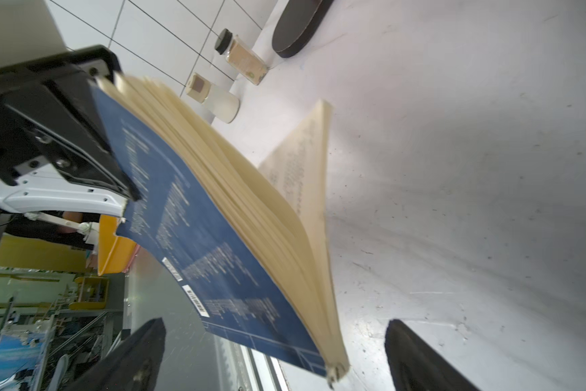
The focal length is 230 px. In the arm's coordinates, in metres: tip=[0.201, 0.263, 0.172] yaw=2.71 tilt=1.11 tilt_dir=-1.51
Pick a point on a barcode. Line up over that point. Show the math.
Barcode: pixel (194, 298)
Going straight down, the gripper lands at: (288, 331)
Gap right in the image ≈ -0.108 m
Gap up in the image ≈ 0.017 m
Image right, in the arm's axes = (cos(yaw), sin(yaw)) = (cos(2.71), sin(2.71)) = (-0.908, 0.418)
Image up, in the arm's axes = (-sin(yaw), cos(yaw)) = (-0.418, -0.908)
Move = gap right · image right + gap up · image up = -0.108 · (-0.908, 0.418) + 0.017 · (-0.418, -0.908) = (0.091, -0.061) m
Target = tip + move = (0.201, 0.263) + (0.091, -0.061) = (0.292, 0.202) m
Length of the move = √(0.091² + (-0.061)²) = 0.110 m
Lined up to begin with (within 0.02 m)? 0.110 ≥ 0.02, so no
